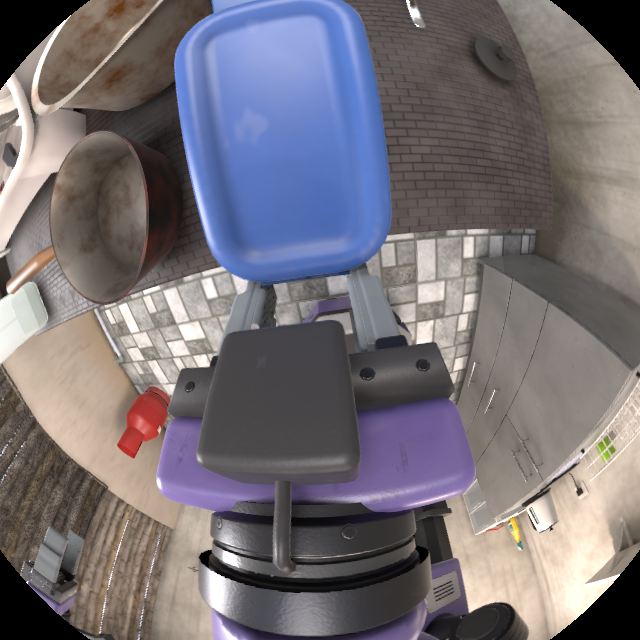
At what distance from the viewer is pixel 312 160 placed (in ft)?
0.310

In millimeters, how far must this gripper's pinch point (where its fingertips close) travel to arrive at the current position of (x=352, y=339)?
693

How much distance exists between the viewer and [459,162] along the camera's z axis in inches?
6.74

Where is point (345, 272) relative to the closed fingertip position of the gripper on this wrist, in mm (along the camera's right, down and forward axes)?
(21, 4, -28)

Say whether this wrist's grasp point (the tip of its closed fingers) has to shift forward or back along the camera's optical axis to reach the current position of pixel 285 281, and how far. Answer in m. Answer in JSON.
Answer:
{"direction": "back", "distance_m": 0.026}

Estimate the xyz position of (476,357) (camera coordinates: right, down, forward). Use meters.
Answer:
(0.805, 0.193, 1.029)

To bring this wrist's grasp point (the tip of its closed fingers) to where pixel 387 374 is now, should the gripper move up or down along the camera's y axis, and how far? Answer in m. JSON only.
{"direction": "down", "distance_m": 0.046}

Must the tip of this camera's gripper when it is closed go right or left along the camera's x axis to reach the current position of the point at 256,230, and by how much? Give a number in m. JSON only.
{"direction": "left", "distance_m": 0.025}

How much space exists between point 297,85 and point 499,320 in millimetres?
1065

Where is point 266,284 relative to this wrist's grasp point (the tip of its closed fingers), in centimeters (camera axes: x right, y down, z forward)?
(-2.3, 0.9, -2.5)

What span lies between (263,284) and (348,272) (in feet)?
0.157

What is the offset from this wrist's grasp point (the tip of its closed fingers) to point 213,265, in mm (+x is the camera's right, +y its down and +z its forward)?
(-103, -27, 70)

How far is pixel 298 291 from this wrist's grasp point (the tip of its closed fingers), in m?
0.864

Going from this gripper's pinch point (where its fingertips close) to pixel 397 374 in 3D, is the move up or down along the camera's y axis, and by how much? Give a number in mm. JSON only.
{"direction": "down", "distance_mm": 46}

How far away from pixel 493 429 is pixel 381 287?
4.034ft

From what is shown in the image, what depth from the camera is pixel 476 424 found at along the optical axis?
1.027m

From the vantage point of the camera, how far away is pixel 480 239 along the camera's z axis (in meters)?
0.877

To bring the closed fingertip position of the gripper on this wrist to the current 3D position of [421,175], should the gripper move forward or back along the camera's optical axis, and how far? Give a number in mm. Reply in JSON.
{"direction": "forward", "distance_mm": 27}

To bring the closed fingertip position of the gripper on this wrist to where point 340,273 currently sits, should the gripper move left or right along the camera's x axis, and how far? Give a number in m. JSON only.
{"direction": "right", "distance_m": 0.018}

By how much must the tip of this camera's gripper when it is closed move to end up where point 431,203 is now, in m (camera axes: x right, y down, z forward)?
(0.116, -0.084, 0.040)
